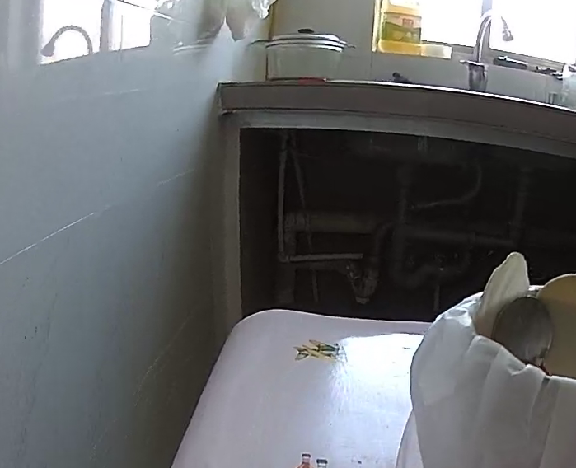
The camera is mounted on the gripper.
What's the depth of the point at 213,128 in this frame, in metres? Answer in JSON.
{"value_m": 1.153}

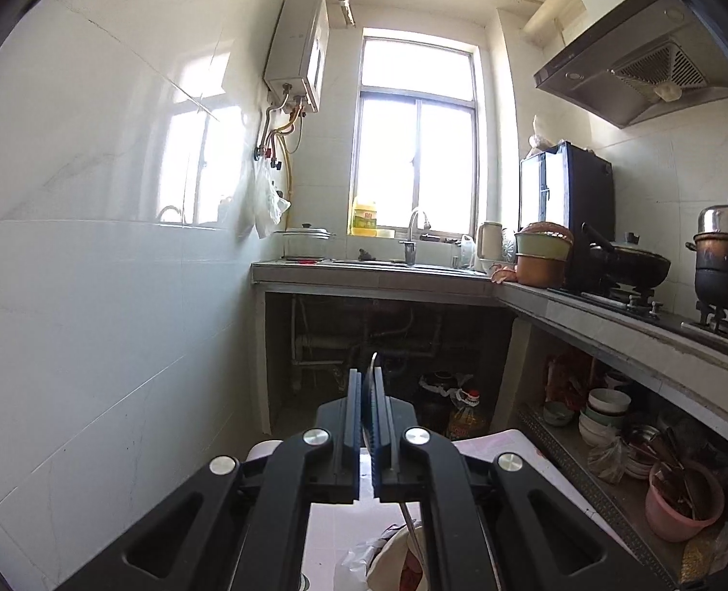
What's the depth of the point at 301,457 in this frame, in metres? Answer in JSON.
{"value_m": 0.067}

